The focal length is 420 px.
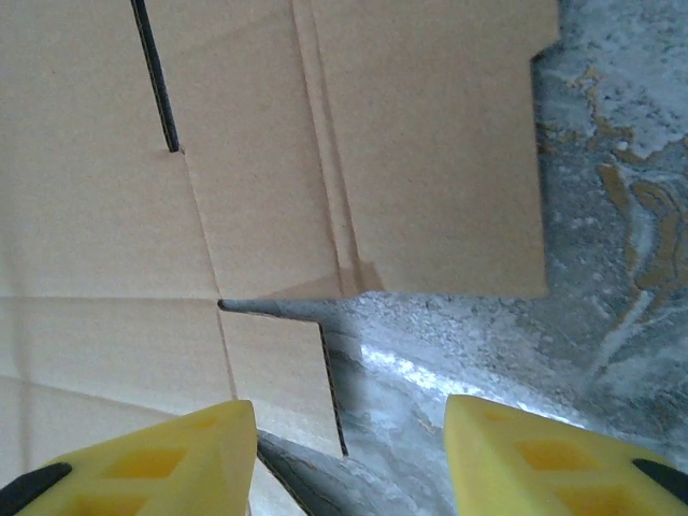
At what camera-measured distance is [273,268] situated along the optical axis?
0.433 ft

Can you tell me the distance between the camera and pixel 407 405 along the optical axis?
0.392ft

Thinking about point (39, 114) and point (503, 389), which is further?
point (39, 114)

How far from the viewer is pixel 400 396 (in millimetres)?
120

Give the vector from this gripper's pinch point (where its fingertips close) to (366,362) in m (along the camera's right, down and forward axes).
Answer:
(0.005, -0.005, 0.030)

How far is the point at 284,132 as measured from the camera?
4.66 inches

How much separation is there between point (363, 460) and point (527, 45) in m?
0.122

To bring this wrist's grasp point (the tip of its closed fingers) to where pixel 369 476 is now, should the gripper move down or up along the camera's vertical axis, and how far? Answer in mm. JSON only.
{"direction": "down", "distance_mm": 34}

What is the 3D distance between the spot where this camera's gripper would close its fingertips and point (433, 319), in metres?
0.034

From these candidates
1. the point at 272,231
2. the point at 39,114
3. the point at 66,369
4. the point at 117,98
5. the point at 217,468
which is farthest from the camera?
the point at 66,369

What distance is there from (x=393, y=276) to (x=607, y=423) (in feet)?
0.196

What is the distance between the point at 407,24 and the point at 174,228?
103 millimetres

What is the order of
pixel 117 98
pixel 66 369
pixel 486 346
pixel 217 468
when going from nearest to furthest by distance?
1. pixel 217 468
2. pixel 486 346
3. pixel 117 98
4. pixel 66 369

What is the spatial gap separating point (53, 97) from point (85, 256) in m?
0.066

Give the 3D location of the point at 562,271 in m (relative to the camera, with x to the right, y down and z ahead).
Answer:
(0.048, 0.003, 0.092)

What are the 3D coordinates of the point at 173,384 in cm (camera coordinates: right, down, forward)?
(-7.1, 5.2, 17.3)

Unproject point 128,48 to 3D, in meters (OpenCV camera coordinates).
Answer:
(-0.074, -0.071, 0.141)

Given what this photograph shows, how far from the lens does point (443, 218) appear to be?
10.2 centimetres

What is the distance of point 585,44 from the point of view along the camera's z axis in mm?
80

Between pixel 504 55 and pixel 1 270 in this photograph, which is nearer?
pixel 504 55

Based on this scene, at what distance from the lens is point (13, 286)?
22.5 centimetres

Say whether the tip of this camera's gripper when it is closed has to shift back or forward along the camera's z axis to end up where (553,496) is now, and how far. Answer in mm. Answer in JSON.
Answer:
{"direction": "back", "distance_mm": 38}

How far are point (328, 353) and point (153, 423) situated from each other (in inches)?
4.34

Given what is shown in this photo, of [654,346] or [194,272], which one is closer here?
[654,346]

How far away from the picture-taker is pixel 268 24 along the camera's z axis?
0.113 m

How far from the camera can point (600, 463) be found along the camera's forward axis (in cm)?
6.2

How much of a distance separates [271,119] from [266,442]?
0.113m
